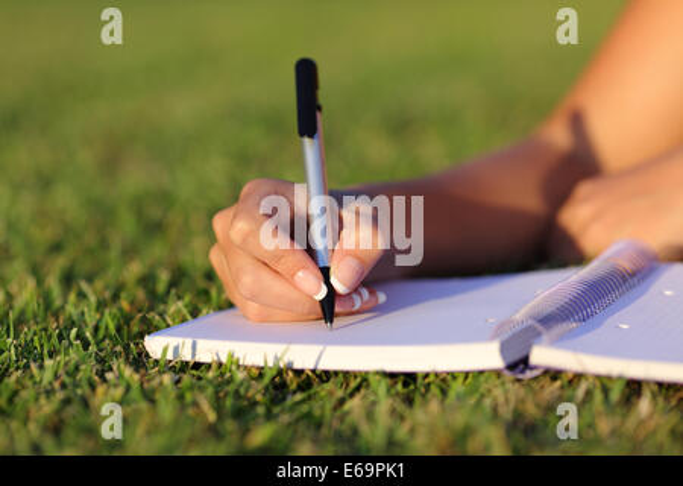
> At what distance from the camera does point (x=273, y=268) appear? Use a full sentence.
Along the camera's viewing axis, point (x=273, y=268) is 64.9 cm out.
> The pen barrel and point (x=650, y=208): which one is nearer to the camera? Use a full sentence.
Of the pen barrel and point (x=650, y=208), the one in front from the camera's view is the pen barrel.
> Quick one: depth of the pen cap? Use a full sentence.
Looking through the camera, the pen cap is about 64.2 cm away.
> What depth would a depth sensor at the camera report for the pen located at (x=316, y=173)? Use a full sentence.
The pen located at (x=316, y=173) has a depth from the camera of 65.1 cm.
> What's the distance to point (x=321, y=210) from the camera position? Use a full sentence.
Point (x=321, y=210) appears at a camera distance of 64.9 cm.
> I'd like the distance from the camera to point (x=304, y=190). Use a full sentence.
Measured from the camera, point (x=304, y=190) is 66.7 cm away.
